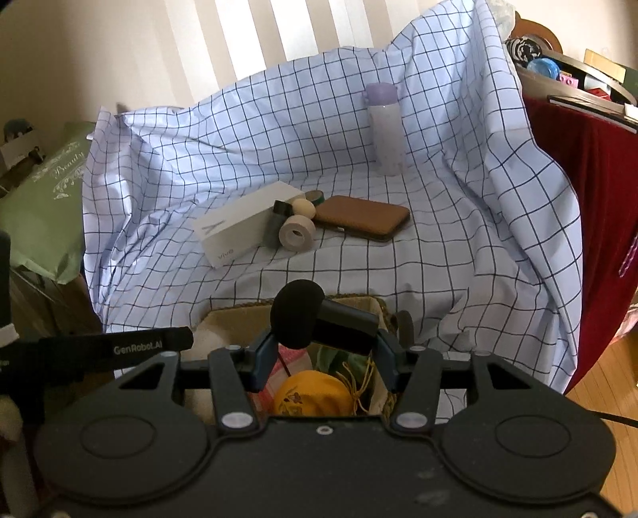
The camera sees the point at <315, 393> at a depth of 24.9 cm.
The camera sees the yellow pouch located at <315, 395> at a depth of 24.9 cm.
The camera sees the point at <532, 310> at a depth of 29.6 cm.
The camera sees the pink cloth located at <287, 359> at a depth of 30.4 cm.
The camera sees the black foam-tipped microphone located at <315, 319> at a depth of 13.0 cm.
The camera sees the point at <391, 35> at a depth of 52.1 cm.
